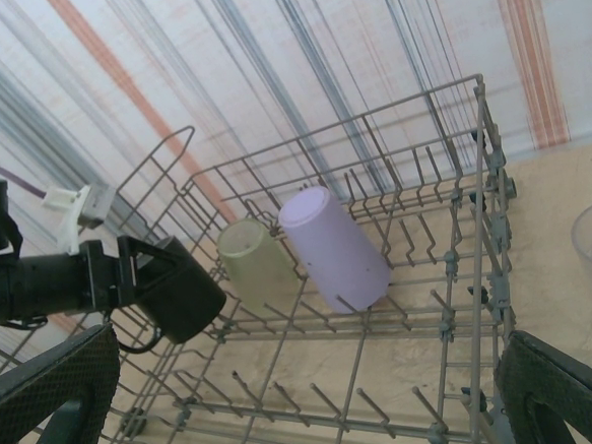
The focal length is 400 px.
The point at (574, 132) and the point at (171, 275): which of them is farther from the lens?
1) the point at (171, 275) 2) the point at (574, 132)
2) the point at (574, 132)
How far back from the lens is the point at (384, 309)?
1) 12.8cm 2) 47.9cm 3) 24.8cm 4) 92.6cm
2) 47.9cm
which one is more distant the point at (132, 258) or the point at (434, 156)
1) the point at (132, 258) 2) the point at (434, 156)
2) the point at (434, 156)
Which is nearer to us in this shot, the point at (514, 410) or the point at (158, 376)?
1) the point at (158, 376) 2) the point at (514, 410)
2) the point at (514, 410)
